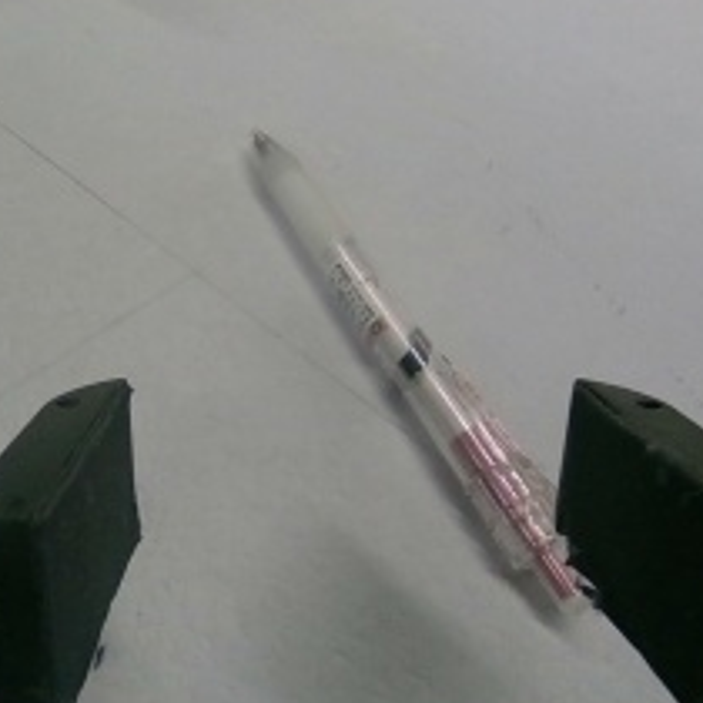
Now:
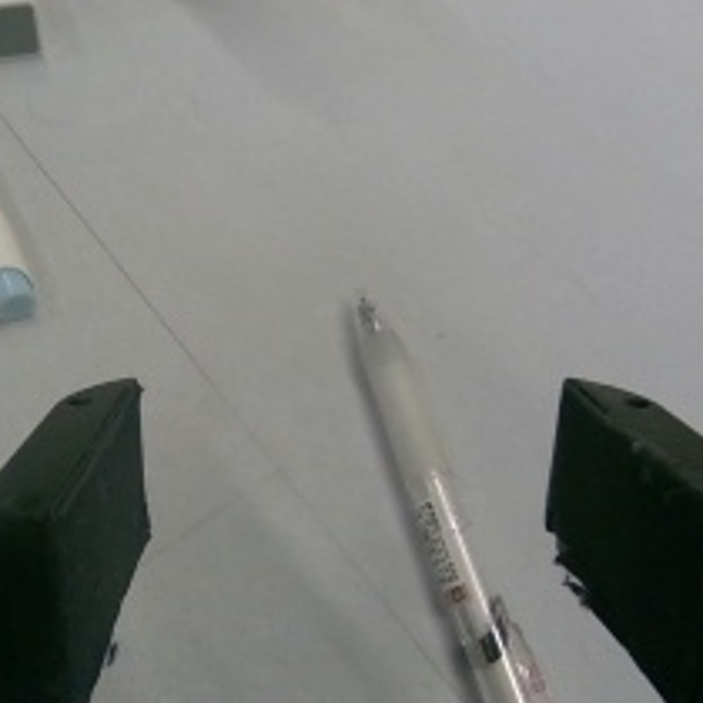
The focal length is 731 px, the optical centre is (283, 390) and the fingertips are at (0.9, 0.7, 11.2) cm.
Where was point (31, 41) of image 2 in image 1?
out of view
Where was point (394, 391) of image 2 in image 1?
[294, 193]
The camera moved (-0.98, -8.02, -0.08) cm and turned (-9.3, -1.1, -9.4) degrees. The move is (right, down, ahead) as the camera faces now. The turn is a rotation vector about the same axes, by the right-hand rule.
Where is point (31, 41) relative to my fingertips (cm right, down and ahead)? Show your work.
Match in image 1: out of view, so can't triangulate
Estimated depth ≈ 21.9 cm
Right of the camera = (x - centre x) · depth / focal length = (31 - 283) · 21.9 / 731 = -7.5 cm
Down from the camera = (y - centre y) · depth / focal length = (41 - 390) · 21.9 / 731 = -10.5 cm
From the fingertips = (right, down, depth) - fingertips = (-7.5, -10.5, 21.9) - (0.9, 0.7, 11.2) = (-8.4, -11.2, 10.7) cm
Between the fingers? no
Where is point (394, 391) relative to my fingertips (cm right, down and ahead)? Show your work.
Match in image 1: (294, 193)
Lens distortion: small
Corrected for the turn = (294, 193) rotated by (9.3, 1.1, 9.4) degrees = (353, 65)
Disparity in y = 65 - 391 = -326 px
Pixels from centre = 65 - 390 = -325 px
Depth = (focal length · move down - pixels from centre · move ahead) / disparity = (731 · (-8.02) - (-325) · (-0.08)) / (-326) = (-5862.62 - 26) / (-326) = -5888.62 / (-326) = 18.1 cm
Right of the camera = (x - centre x) · depth / focal length = (394 - 283) · 18.1 / 731 = 2.7 cm
Down from the camera = (y - centre y) · depth / focal length = (391 - 390) · 18.1 / 731 = 0.0 cm
From the fingertips = (right, down, depth) - fingertips = (2.7, 0.0, 18.1) - (0.9, 0.7, 11.2) = (1.8, -0.7, 6.9) cm
Between the fingers? no
